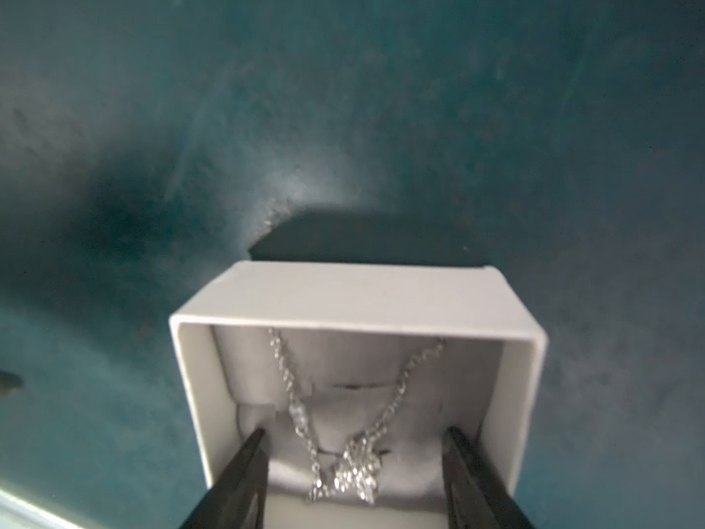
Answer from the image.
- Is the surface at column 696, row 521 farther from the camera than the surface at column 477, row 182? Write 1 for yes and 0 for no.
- 1
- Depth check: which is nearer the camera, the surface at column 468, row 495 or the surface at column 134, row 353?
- The surface at column 468, row 495.
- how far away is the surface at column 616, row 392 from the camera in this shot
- 9.4 cm.
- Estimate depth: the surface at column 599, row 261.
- 8.3 cm.
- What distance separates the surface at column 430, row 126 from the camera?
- 7.8 cm.
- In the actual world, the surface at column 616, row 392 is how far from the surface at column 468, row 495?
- 5.5 cm.
